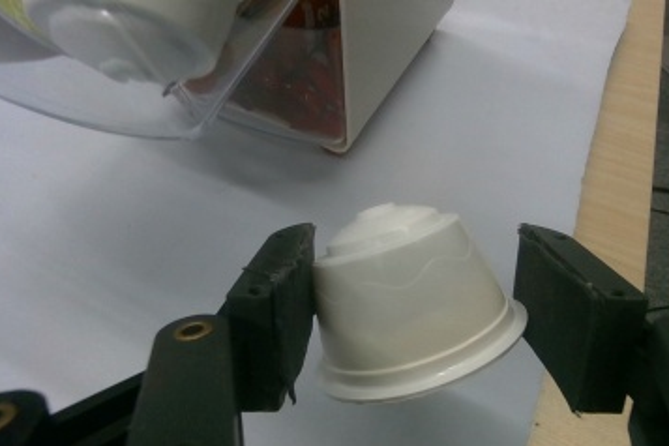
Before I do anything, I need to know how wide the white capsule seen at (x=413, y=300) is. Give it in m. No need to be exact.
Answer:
0.04 meters
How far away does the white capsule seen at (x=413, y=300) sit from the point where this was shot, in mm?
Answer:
83 millimeters
